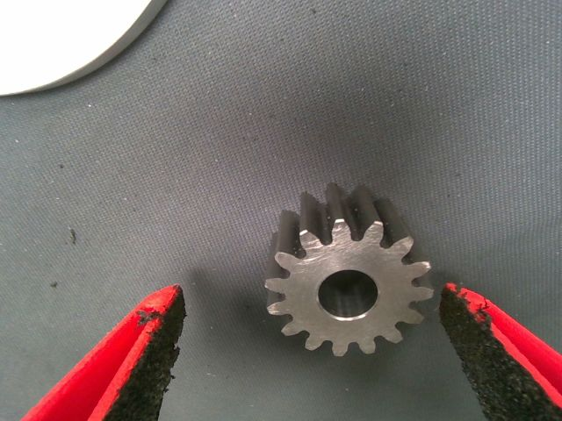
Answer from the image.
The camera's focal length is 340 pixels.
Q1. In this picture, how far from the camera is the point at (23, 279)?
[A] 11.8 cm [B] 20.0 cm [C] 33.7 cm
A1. A

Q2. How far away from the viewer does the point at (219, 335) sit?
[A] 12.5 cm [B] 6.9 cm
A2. A

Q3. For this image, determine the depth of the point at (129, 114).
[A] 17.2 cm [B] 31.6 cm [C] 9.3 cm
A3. C

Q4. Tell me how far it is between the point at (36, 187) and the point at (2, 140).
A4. 1.5 cm

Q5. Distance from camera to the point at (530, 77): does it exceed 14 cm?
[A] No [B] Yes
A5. A

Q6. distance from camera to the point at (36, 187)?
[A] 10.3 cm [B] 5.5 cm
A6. A

